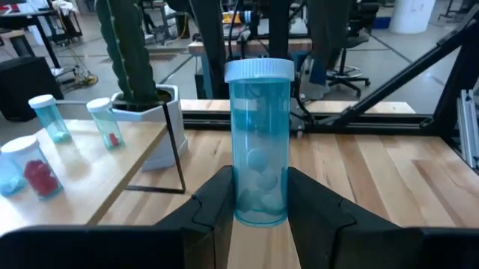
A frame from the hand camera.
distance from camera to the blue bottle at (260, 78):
3.4 inches
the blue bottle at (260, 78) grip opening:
0.9 inches
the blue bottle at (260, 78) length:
2.5 inches
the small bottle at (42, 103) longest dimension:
2.6 inches
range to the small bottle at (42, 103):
11.8 inches
